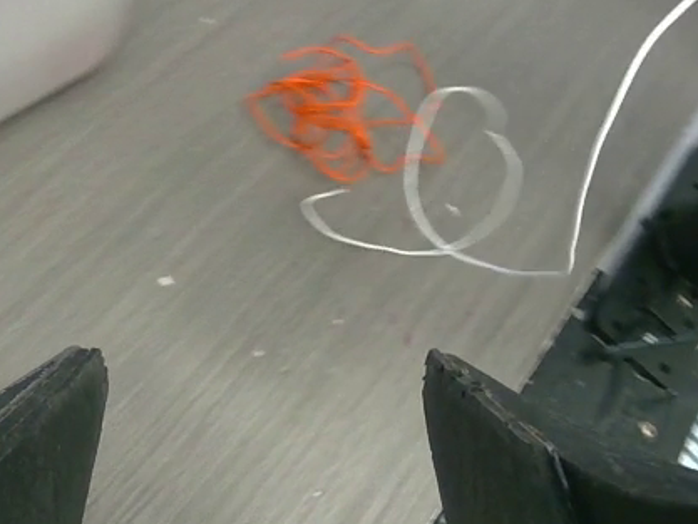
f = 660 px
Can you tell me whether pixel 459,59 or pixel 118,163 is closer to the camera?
pixel 118,163
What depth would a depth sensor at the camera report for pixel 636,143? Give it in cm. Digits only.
50.0
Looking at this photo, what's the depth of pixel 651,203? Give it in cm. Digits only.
48.2
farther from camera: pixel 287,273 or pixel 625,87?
pixel 625,87
